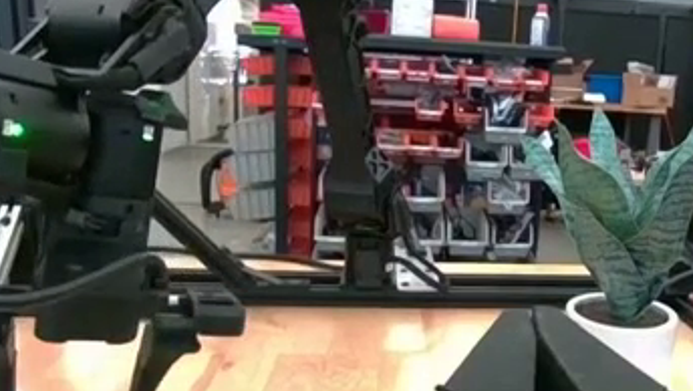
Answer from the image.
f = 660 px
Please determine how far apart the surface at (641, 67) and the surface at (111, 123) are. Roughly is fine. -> Around 4.6 m, point to point.
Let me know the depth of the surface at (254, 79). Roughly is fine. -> The depth is 2.9 m.
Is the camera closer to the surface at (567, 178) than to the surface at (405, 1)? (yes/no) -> Yes.
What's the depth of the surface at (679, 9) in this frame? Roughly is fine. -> Around 4.4 m.
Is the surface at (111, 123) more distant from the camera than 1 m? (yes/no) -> No.
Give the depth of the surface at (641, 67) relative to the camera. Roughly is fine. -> I'd estimate 4.4 m.
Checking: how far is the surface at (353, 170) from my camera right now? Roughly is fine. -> I'd estimate 0.7 m.
